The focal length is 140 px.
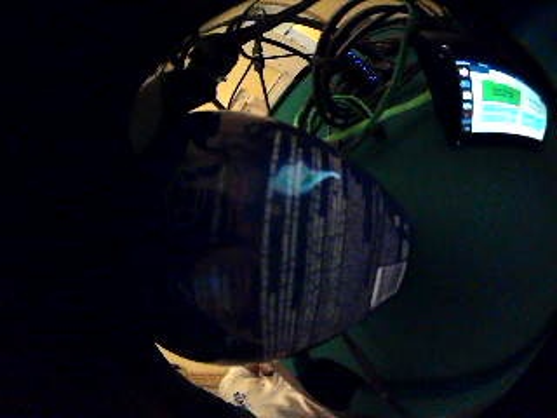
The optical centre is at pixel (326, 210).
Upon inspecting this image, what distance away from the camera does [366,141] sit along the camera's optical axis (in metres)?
0.16

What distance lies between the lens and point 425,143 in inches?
4.18

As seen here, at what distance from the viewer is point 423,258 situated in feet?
0.33

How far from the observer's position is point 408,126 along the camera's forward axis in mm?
118

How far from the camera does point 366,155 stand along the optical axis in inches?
6.12

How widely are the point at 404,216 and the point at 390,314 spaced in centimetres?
9.8

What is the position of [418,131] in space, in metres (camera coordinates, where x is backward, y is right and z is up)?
(-0.110, 0.094, 0.081)

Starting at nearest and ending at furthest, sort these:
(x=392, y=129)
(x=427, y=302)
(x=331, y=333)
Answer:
1. (x=331, y=333)
2. (x=427, y=302)
3. (x=392, y=129)

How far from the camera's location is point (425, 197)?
0.10 meters

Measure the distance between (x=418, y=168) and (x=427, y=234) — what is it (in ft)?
0.20

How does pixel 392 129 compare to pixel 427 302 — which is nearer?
pixel 427 302

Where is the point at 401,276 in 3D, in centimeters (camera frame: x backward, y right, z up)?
(-8.8, 5.4, -4.7)

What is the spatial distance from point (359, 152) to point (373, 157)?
0.075ft

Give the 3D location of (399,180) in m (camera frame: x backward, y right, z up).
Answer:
(-0.125, 0.071, 0.030)

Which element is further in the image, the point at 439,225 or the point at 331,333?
the point at 439,225

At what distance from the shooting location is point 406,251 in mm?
90

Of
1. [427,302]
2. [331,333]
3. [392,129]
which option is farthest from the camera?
[392,129]

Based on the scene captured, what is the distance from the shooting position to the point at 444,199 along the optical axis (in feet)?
0.30

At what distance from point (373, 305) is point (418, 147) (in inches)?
5.51

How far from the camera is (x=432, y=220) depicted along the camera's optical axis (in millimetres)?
99

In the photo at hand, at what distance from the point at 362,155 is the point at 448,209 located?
111 millimetres
